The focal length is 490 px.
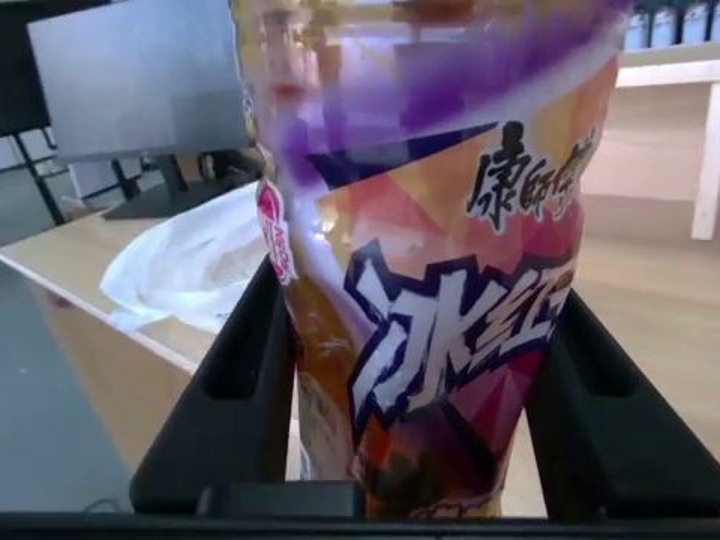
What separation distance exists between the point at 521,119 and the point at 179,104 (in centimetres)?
97.4

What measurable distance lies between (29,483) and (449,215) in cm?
179.0

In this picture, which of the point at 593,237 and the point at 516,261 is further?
the point at 593,237

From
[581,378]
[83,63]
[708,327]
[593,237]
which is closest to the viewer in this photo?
[581,378]

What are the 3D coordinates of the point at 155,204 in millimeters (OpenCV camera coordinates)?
(-426, -136, 1037)

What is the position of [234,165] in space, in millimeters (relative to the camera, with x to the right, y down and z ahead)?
(-278, -232, 1109)

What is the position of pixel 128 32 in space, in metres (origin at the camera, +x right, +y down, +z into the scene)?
(-0.435, -0.448, 0.932)

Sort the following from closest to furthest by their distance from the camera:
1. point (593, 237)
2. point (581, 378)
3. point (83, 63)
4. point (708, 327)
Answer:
point (581, 378) → point (708, 327) → point (593, 237) → point (83, 63)

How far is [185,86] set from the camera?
0.91 m

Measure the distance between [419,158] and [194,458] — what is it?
0.05m

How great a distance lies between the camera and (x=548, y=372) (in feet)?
0.30

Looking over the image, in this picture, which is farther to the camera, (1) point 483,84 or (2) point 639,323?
(2) point 639,323

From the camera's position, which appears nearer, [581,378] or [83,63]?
[581,378]

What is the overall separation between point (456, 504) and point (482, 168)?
0.07 metres

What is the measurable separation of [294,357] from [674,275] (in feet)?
1.58

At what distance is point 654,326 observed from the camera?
15.94 inches

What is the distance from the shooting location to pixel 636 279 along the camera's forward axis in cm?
47.0

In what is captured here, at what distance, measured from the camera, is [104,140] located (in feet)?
3.37

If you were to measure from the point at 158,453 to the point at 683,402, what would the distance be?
0.37 meters

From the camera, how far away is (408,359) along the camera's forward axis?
0.08 metres

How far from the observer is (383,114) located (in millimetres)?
63

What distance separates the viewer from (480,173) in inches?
2.62

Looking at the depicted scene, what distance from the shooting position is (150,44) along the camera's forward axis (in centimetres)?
91.6
